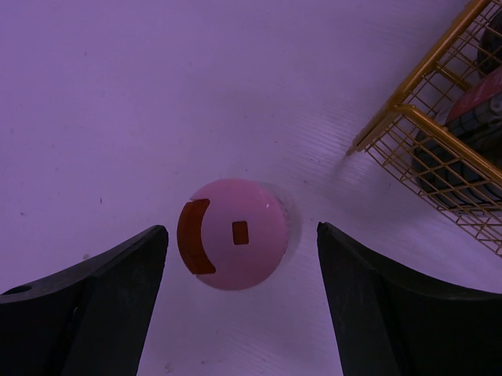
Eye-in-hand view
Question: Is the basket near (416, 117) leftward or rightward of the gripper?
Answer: right

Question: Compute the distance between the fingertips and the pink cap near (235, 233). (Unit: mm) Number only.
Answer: 24

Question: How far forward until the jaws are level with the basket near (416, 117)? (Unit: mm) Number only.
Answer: 10

